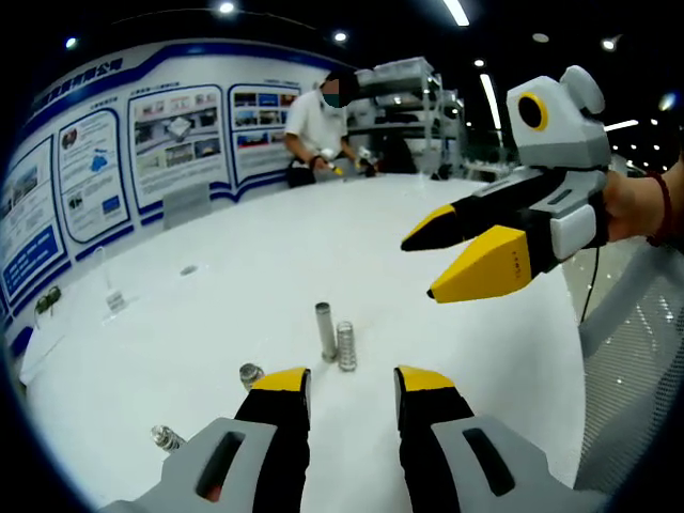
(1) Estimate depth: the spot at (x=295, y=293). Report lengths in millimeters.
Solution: Approx. 288 millimeters
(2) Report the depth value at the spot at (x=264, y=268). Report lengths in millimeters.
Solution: Approx. 357 millimeters
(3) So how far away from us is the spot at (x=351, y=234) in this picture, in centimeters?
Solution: Approx. 47.0 centimeters
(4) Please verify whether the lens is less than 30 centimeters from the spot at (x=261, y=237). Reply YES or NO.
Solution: NO
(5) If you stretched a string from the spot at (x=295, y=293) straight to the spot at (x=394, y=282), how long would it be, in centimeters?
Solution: Approx. 13.2 centimeters
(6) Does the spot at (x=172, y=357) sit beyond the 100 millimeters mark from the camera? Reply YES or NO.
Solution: YES
